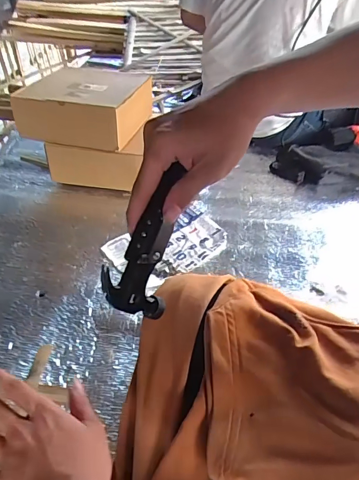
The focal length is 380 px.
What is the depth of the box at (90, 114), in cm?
95.3
